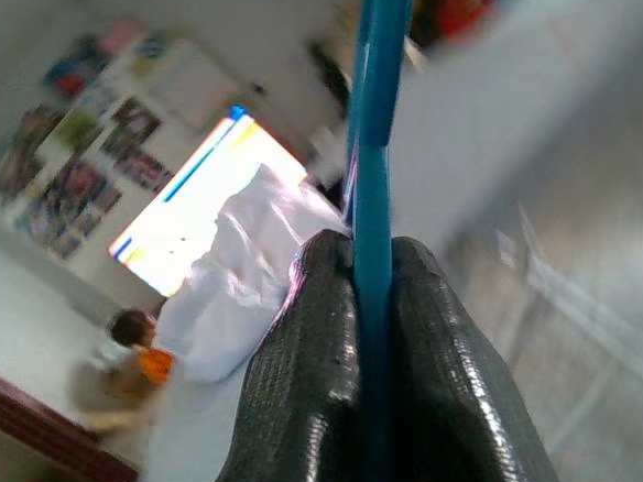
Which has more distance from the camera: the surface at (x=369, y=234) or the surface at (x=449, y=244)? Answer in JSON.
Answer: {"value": "surface at (x=449, y=244)"}
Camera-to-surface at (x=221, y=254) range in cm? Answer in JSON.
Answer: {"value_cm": 47.3}
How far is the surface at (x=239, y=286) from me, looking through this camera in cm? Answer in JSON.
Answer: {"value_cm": 46.3}
